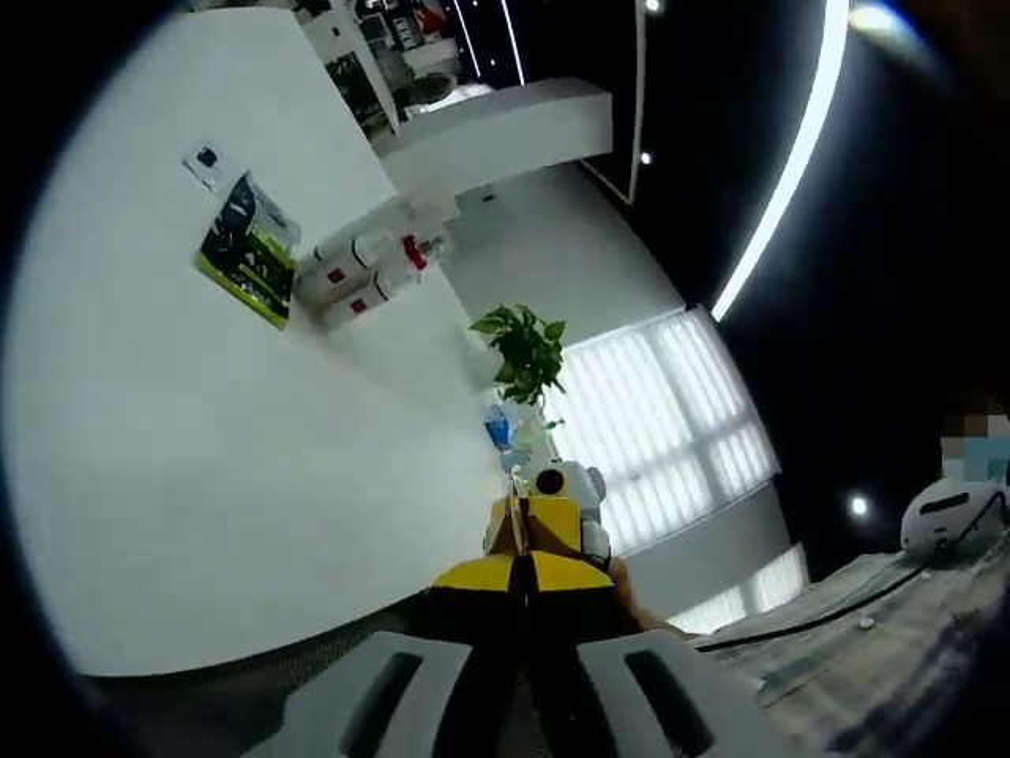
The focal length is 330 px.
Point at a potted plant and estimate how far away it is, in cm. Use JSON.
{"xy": [527, 343], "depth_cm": 112.8}
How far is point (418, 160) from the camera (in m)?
2.024
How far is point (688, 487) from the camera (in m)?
2.275
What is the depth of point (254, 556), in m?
0.136
